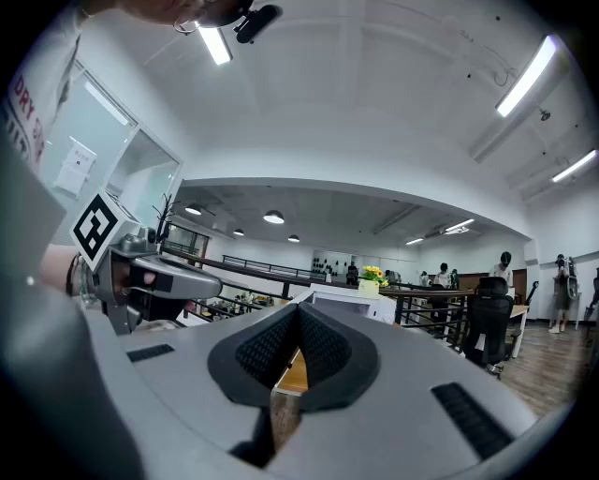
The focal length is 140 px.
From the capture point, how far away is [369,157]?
1612mm

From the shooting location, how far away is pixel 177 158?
1684 millimetres

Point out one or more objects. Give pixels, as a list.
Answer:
- microwave [348,303]

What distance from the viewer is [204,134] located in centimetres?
195.3

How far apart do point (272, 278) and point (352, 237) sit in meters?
4.661

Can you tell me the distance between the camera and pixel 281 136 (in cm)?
182.2

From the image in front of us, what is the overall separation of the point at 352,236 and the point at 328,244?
3.209 ft

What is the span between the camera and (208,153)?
6.555 feet

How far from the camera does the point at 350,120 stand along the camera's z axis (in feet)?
5.602

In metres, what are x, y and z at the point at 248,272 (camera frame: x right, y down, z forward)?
(-0.544, 0.366, 1.401)

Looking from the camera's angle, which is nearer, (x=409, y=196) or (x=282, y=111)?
(x=409, y=196)

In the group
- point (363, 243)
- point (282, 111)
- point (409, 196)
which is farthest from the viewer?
point (363, 243)

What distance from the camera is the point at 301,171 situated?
1.671 m

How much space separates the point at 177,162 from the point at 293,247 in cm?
497.0

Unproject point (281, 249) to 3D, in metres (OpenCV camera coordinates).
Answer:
(-0.850, 0.552, 6.118)

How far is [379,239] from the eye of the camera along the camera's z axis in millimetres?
5235

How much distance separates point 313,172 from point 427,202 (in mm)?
1565

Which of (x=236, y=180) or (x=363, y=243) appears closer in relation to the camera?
(x=236, y=180)
